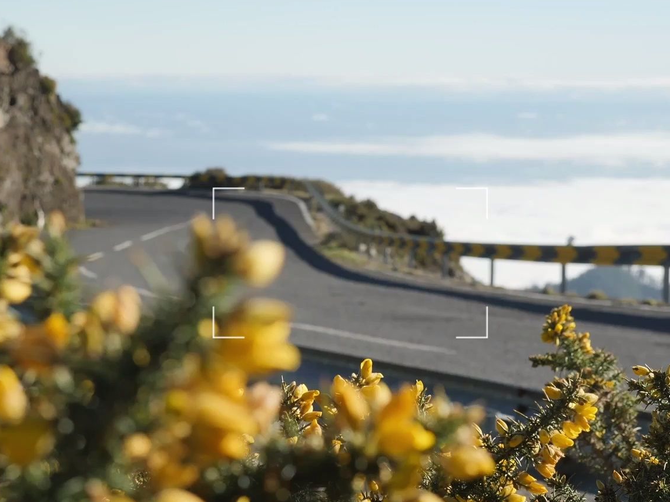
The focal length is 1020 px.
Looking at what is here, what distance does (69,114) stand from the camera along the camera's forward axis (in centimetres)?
4041

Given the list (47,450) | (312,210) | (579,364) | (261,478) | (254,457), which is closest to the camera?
(47,450)

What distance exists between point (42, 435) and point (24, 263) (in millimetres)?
399

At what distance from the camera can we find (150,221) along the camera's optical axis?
34203mm

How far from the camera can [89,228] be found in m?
32.1

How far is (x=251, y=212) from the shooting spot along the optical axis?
34.8m

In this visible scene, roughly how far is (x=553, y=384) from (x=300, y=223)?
92.0 feet

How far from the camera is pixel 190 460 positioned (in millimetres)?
1097

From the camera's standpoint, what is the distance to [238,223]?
115 cm

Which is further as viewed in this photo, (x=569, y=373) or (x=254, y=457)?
(x=569, y=373)

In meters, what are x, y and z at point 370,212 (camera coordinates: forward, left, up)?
(33.53, -1.16, 1.27)

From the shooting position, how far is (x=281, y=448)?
4.41 feet

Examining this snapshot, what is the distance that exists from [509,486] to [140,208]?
127ft

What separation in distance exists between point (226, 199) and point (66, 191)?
681cm

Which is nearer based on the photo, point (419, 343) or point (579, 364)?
point (579, 364)

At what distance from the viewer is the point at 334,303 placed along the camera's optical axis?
15.7m

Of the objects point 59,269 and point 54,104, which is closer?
point 59,269

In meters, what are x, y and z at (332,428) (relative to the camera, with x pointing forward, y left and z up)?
(2.03, 0.01, -0.35)

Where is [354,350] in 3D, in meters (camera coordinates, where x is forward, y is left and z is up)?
(11.46, -0.22, -1.11)

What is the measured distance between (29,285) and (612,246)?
15973 mm

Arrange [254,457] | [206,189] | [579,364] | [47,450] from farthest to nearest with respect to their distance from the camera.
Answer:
[206,189] > [579,364] > [254,457] > [47,450]

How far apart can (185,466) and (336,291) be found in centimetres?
1609

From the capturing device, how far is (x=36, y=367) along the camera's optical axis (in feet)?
3.65
